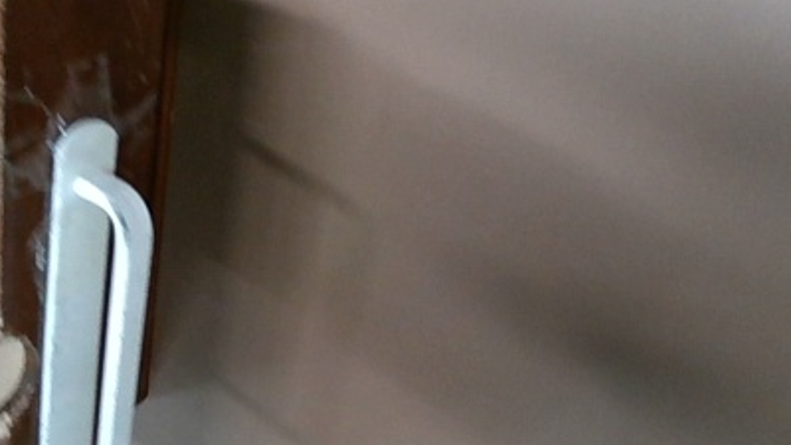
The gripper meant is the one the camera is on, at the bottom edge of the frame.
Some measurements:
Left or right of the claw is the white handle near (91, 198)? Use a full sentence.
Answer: To center on the white handle near (91, 198), the arm must translate left.
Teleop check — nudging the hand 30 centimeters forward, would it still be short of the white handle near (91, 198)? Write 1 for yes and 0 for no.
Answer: 0
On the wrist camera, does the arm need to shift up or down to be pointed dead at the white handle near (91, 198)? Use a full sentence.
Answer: As shown by the wrist cam, the gripper reaches the white handle near (91, 198) in aim by moving up.
